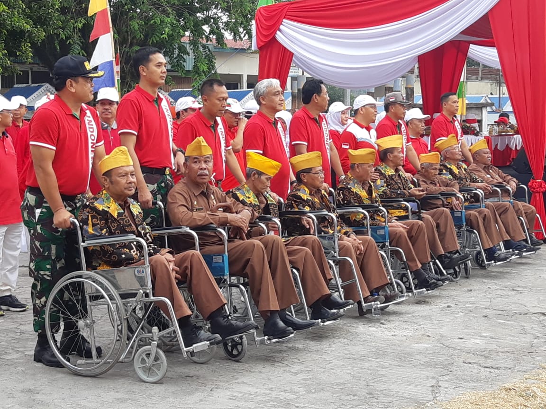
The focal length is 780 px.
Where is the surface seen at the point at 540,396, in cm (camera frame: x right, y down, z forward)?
(130, 93, 379)

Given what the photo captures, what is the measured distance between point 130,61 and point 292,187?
1235 cm

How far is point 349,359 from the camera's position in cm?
455

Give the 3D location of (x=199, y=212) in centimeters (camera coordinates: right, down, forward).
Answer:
(-46, 5, 483)

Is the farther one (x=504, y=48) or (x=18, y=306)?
(x=504, y=48)

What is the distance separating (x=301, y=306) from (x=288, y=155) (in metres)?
1.58

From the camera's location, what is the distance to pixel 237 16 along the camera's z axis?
17953mm

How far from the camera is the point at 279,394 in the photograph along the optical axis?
3.89 m

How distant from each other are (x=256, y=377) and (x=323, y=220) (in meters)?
1.83

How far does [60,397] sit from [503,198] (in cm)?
604

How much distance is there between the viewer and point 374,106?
7535mm

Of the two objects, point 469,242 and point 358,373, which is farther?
point 469,242

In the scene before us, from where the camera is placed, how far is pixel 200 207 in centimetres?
498

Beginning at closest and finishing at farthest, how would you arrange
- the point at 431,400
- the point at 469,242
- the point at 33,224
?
the point at 431,400 → the point at 33,224 → the point at 469,242

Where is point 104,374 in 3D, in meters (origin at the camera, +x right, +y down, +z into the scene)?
(-0.92, 0.93, 4.27)

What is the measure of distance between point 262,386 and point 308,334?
48.7 inches

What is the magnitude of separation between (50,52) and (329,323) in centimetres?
1495

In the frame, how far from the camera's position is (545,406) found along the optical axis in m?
3.69

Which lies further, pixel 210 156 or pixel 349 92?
pixel 349 92

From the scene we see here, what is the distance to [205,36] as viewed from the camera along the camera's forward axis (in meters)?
18.4

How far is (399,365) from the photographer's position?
14.4 ft

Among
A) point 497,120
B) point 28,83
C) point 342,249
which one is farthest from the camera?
point 28,83

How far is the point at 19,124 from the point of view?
306 inches
